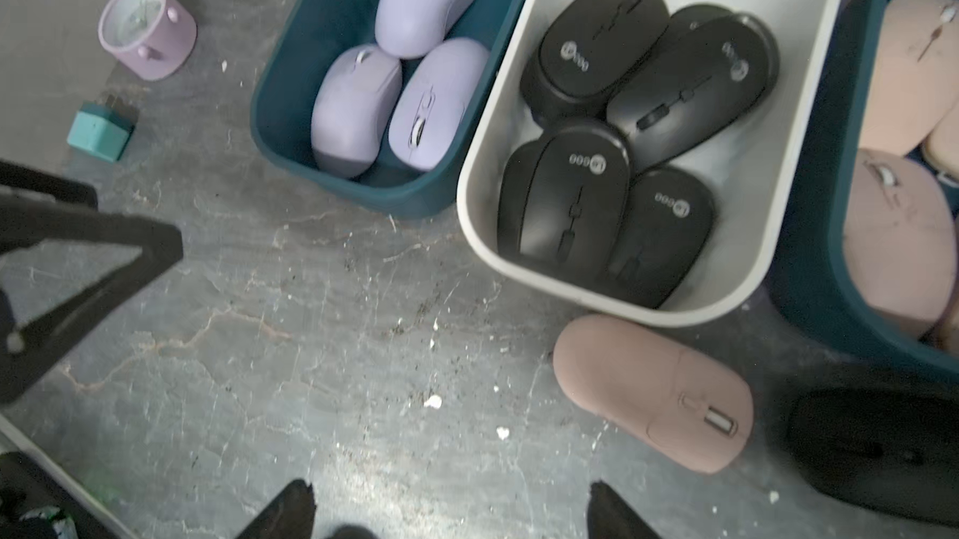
In gripper terms, how much left/right and up/down until the tool tip points at the white bin near 781,205? (in centimetres) Reply in plain English.
=> To center the white bin near 781,205 on the tool axis, the gripper moves 16 cm to the right and 5 cm up.
how far ahead along the gripper direction is the white bin near 781,205
(in centimetres) Reply in plain English.
=> The fingertips would come level with the white bin near 781,205 after a forward move of 11 cm.
